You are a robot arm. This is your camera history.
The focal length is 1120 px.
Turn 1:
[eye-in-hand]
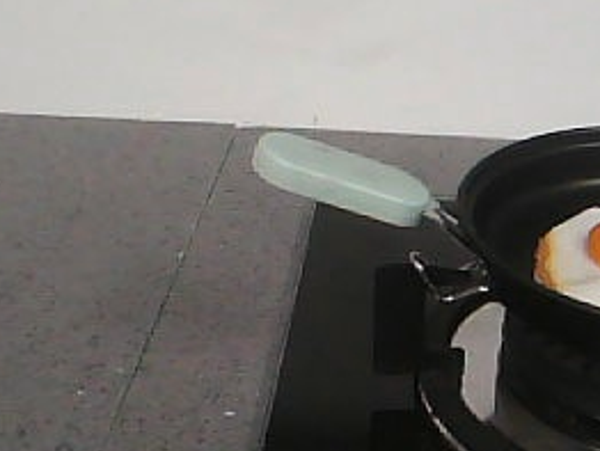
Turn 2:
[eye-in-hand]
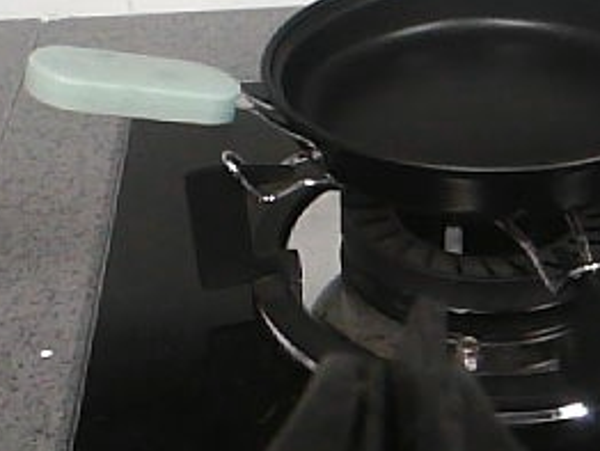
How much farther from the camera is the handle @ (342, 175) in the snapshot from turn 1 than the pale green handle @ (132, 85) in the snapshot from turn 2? 2.1 in.
